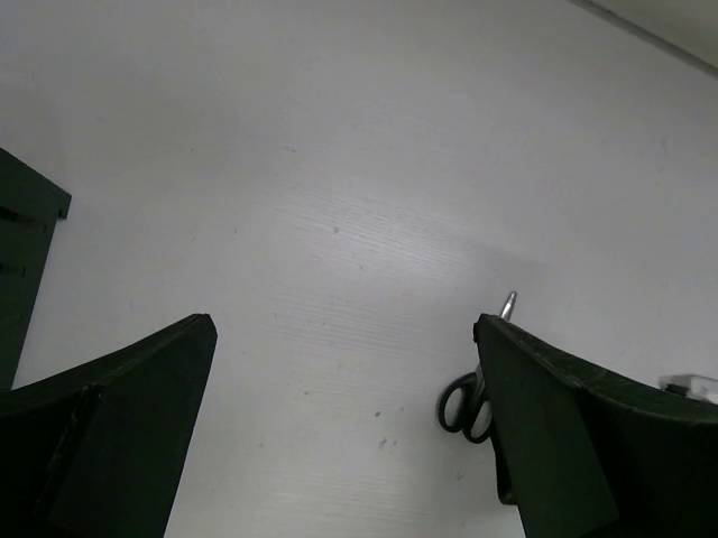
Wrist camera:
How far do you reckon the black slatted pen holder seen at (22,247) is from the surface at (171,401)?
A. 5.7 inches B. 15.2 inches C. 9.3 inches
C
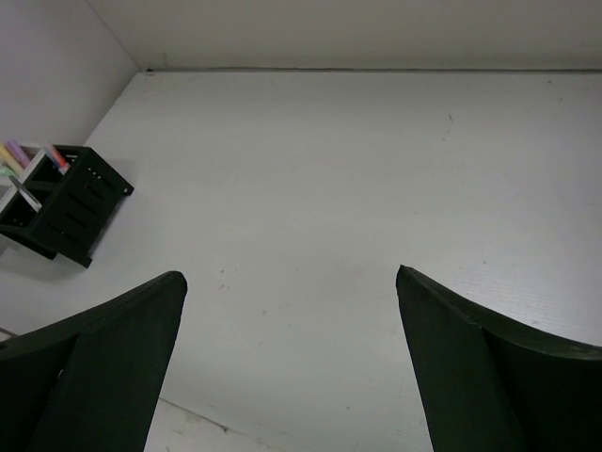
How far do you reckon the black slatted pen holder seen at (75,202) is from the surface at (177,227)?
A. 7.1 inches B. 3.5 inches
A
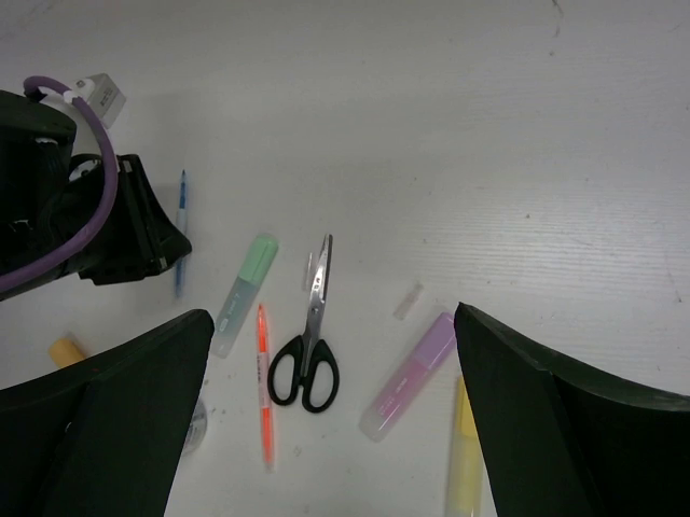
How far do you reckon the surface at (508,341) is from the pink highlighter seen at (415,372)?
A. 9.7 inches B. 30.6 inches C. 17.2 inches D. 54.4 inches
A
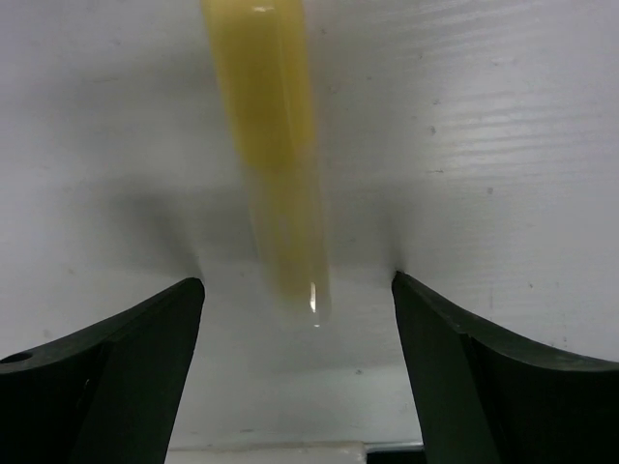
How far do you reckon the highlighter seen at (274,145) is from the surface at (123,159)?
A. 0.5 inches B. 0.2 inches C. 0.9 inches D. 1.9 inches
D
